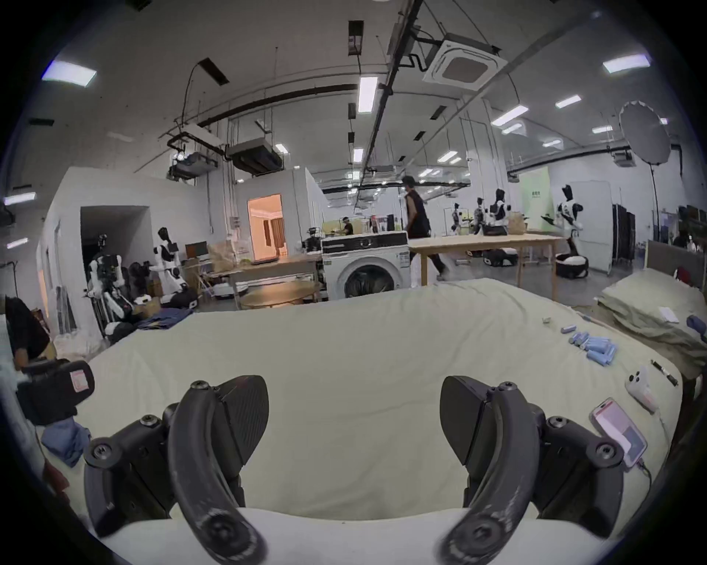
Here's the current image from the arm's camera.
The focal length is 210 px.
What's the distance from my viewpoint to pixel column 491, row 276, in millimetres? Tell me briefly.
Along the camera's viewing axis, pixel column 491, row 276 is 3009 millimetres out.
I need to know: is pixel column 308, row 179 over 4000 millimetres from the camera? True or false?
true
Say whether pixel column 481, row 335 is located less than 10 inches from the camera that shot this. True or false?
false
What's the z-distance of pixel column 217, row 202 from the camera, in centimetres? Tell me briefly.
The range from the camera to pixel column 217, row 202 is 494.3 centimetres.
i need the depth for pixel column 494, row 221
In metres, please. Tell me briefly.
In camera coordinates, pixel column 494, row 221 has a depth of 3.558 metres.
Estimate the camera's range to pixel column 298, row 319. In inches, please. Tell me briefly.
The estimated depth of pixel column 298, row 319 from the camera is 30.7 inches.
